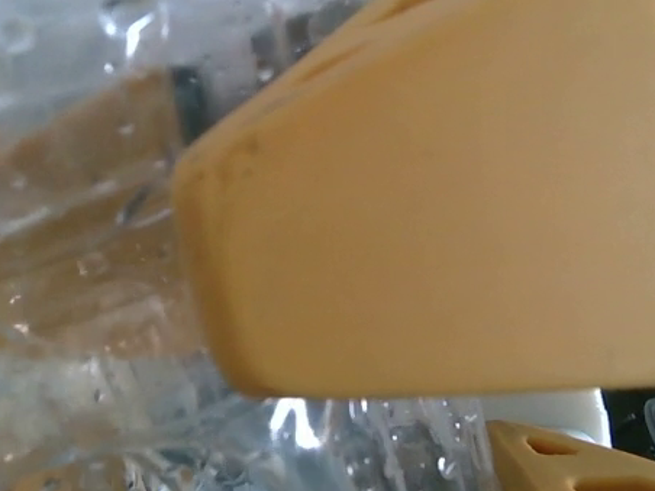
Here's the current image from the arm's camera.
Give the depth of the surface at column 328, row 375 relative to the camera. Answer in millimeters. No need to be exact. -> about 35 millimetres
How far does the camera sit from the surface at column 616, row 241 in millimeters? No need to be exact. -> about 35 millimetres
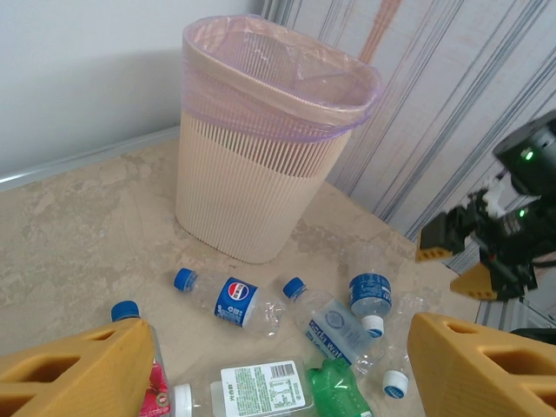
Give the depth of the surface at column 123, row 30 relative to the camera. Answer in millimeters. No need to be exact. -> about 623 millimetres
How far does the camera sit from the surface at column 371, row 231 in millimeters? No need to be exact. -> about 727 millimetres
